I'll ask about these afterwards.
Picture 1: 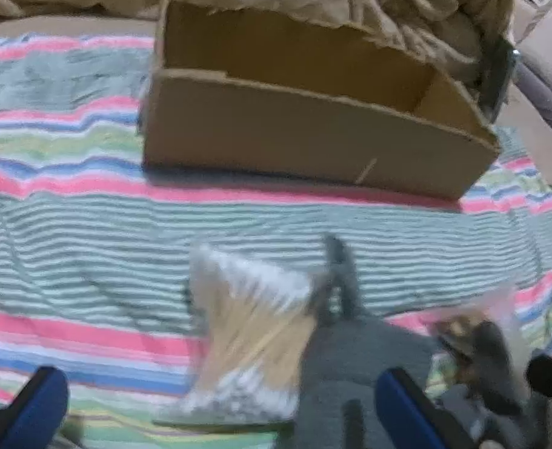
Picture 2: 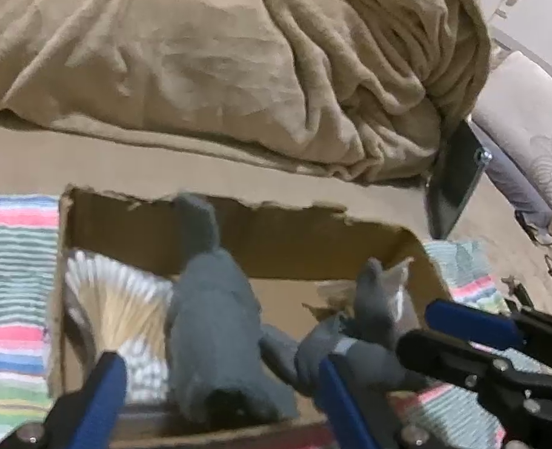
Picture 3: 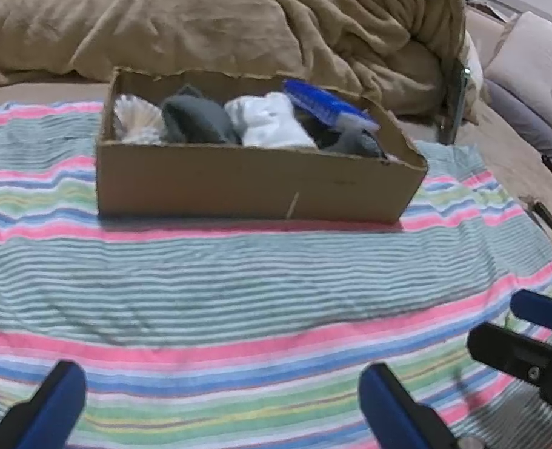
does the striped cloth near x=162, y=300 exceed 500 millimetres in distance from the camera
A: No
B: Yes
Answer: A
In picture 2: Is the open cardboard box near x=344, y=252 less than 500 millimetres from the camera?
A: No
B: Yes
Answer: B
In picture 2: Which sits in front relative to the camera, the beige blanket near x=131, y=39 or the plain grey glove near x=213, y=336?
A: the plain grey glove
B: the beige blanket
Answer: A
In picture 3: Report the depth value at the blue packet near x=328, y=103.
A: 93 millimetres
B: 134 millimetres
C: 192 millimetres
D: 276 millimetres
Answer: D
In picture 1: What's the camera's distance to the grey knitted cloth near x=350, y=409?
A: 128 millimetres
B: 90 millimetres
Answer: A
